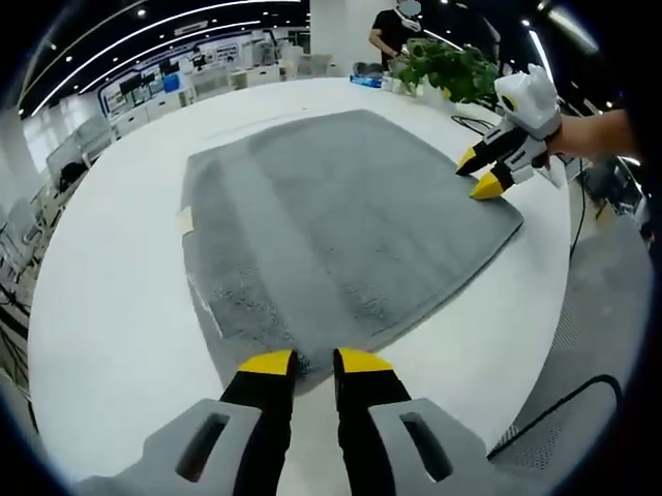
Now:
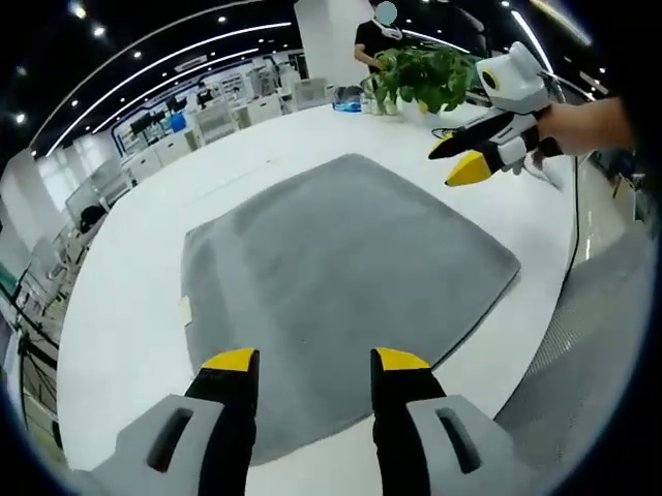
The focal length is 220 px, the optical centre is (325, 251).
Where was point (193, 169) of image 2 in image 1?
[208, 112]
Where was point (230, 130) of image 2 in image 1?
[226, 92]
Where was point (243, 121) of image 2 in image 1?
[240, 86]
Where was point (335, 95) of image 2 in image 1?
[354, 69]
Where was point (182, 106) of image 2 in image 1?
[174, 70]
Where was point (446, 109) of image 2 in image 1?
[464, 101]
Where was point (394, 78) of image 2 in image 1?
[426, 63]
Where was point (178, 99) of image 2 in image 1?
[171, 63]
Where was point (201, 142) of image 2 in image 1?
[194, 101]
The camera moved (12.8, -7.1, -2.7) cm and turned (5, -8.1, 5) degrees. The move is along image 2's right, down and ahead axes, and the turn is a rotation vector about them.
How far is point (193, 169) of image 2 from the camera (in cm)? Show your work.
Same point in image 1: (208, 112)
Lens distortion: too large to triangulate
Depth ≈ 60.2 cm
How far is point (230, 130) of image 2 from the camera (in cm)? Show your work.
Same point in image 1: (226, 92)
Lens distortion: too large to triangulate
Depth ≈ 216.7 cm
